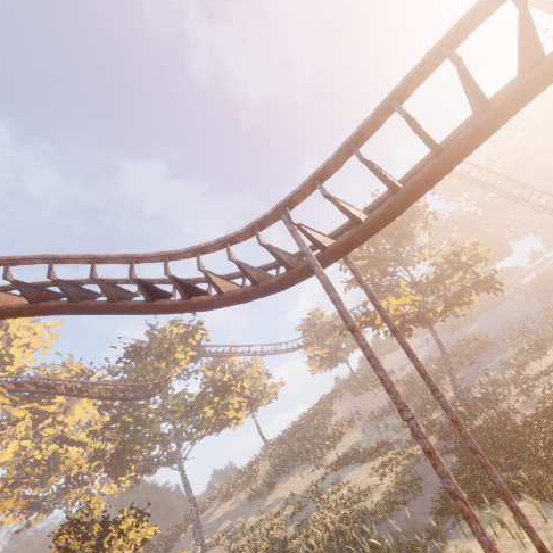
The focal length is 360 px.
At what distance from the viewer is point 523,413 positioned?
1840 cm

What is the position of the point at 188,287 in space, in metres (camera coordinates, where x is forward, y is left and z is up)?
(8.50, 1.99, -0.23)

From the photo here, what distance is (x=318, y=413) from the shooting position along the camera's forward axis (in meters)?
49.0

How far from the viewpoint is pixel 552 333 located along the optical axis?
2552 cm

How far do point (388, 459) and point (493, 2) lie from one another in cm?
2603

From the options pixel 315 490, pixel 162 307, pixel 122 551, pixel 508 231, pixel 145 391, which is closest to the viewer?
pixel 162 307

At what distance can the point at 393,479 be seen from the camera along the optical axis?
20.8 meters

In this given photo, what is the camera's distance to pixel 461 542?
12525 millimetres

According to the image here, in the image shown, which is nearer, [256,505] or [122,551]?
[122,551]

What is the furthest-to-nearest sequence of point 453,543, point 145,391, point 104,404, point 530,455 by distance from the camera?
point 104,404
point 145,391
point 530,455
point 453,543

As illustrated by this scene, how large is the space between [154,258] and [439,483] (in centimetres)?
1664

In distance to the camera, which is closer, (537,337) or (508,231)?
(537,337)

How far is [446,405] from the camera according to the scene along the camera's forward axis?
261 inches

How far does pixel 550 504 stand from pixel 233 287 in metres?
12.8

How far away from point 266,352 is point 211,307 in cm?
4498

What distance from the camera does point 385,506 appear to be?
17.8 m

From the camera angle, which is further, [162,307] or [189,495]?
[189,495]

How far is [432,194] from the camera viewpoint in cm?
2523

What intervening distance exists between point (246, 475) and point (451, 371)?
30.5 metres

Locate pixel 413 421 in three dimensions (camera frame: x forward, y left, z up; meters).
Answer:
(4.98, -1.90, -1.99)

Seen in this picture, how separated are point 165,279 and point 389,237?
18.4 metres

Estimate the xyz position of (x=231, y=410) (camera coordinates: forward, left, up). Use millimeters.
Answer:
(35715, 4189, -12779)

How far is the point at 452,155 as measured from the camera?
5723 millimetres
